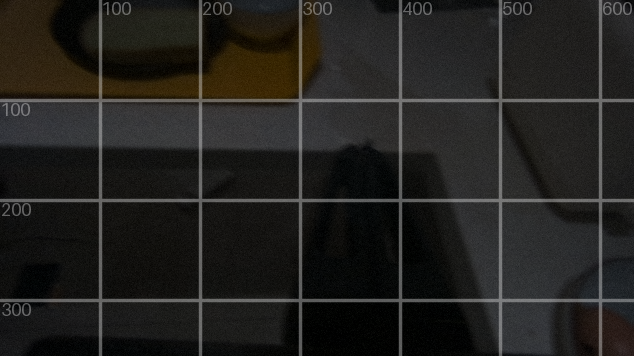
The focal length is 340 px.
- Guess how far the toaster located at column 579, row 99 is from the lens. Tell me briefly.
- Approximately 12.4 in.
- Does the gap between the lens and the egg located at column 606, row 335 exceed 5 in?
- Yes
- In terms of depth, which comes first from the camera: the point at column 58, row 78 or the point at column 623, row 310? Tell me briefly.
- Going with the point at column 623, row 310.
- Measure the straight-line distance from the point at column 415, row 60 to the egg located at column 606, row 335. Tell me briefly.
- I'd say 14.8 in.
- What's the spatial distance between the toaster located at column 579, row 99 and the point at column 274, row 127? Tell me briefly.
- Just about 12.0 in.
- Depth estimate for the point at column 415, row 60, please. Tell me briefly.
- Maybe 19.0 in.
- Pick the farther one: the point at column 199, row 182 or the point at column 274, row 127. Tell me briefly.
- I think the point at column 199, row 182.
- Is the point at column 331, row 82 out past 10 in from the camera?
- Yes
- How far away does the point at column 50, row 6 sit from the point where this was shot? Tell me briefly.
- 17.7 in, roughly.
